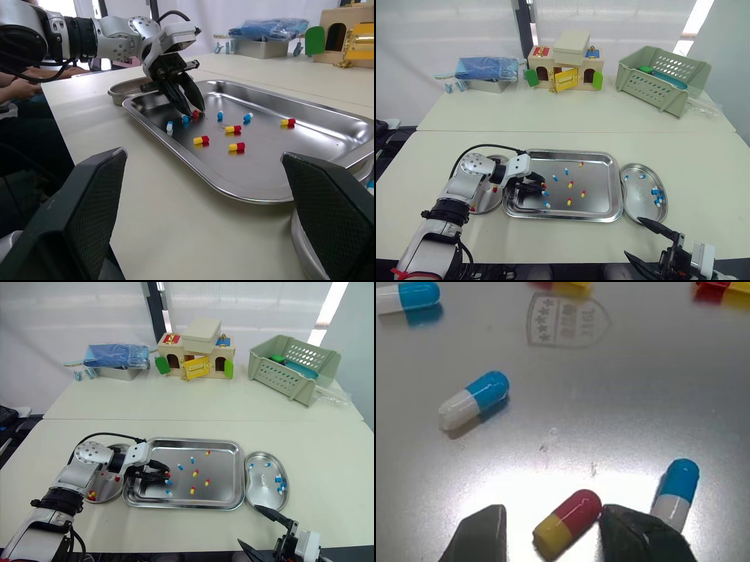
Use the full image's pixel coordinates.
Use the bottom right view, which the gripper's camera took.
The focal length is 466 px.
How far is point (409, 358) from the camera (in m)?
0.125
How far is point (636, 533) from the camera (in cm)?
7.9
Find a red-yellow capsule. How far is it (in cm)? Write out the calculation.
Location: (566, 523)
Edges: (537, 550), (597, 495)
Apparent span = √((597 − 537)² + (550 − 495)²) = 81 px
Physical span ≈ 1.8 cm
Depth = focal length × physical span ÷ apparent span = 466 × 1.8 ÷ 81 = 10.4 cm
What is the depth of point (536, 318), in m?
0.130
